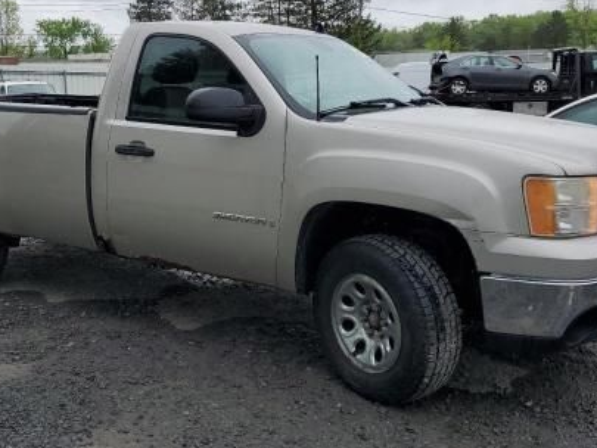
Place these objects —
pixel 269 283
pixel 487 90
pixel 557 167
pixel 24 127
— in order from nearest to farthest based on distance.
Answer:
1. pixel 557 167
2. pixel 269 283
3. pixel 24 127
4. pixel 487 90

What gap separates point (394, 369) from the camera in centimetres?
371

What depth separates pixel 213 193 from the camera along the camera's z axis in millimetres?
4262

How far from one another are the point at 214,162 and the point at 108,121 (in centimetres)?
90

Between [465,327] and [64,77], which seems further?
[64,77]

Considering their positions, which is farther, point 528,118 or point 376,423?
point 528,118

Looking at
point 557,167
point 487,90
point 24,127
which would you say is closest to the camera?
point 557,167

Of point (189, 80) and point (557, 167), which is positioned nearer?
point (557, 167)

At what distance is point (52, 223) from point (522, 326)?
315 cm

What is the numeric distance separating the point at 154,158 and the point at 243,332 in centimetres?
128

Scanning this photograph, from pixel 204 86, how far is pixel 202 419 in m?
1.89

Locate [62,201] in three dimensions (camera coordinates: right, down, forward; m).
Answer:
(-1.55, -0.15, 4.95)

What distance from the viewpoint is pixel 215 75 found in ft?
14.4

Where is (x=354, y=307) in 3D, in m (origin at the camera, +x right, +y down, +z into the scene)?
(0.28, 0.42, 3.91)

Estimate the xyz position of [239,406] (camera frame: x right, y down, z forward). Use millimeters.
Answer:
(-302, 928, 3894)

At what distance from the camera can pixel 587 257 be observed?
11.1 ft

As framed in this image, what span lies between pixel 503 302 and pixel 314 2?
5612cm

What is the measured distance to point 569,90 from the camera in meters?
21.2

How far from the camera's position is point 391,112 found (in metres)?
4.18

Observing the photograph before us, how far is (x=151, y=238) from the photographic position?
4.59 metres

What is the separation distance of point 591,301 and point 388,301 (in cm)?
90

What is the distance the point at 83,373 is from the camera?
4234 millimetres

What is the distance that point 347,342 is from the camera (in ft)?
13.0
